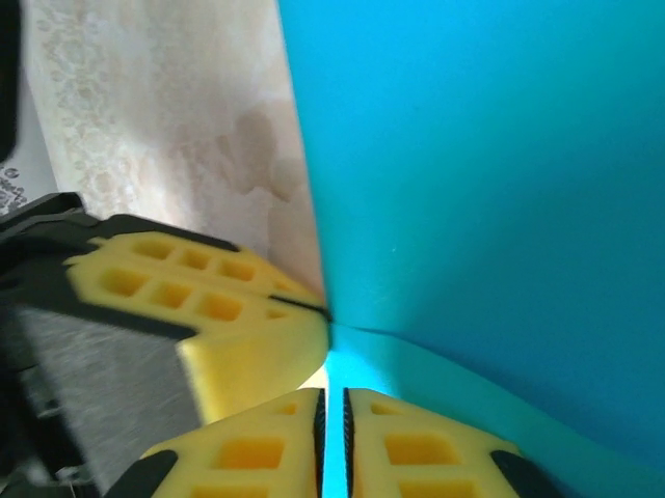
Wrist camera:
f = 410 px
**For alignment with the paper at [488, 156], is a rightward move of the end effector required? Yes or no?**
yes

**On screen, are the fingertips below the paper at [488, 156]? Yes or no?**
yes

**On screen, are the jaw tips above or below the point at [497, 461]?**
above

